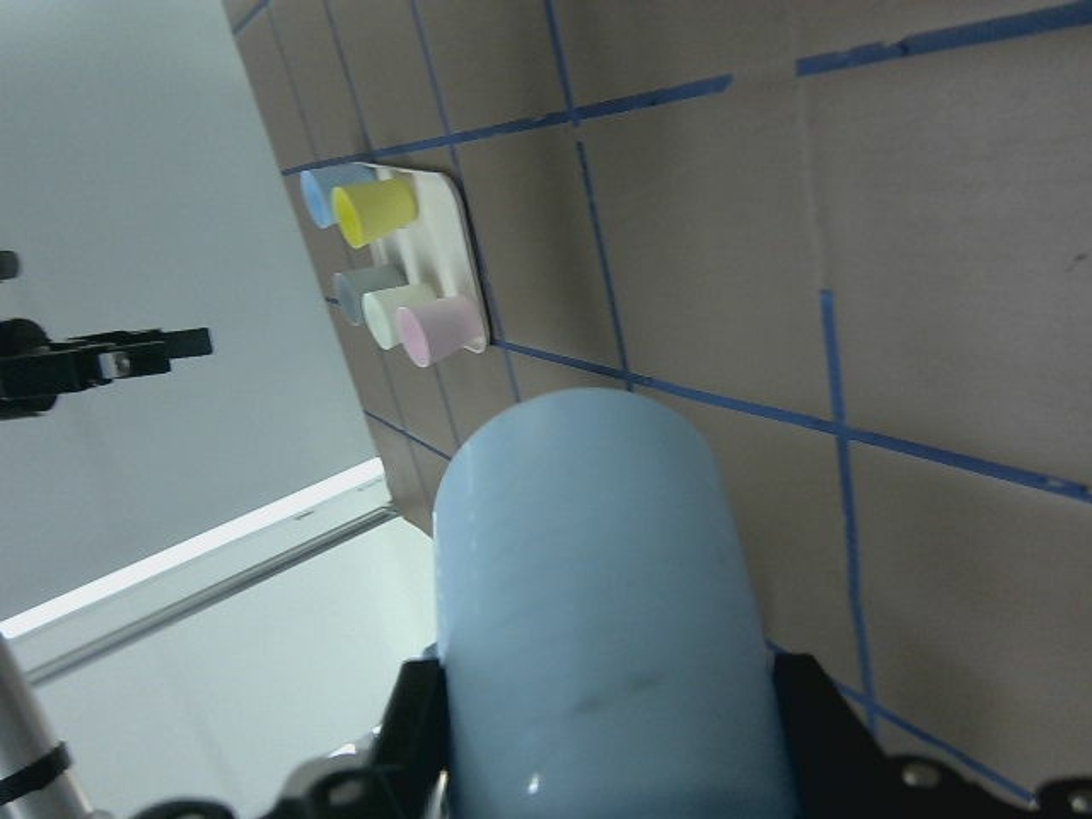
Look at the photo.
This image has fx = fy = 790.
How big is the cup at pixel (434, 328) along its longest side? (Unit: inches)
around 3.9 in
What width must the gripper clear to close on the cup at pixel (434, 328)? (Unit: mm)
around 65 mm
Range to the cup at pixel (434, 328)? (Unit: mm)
around 931 mm
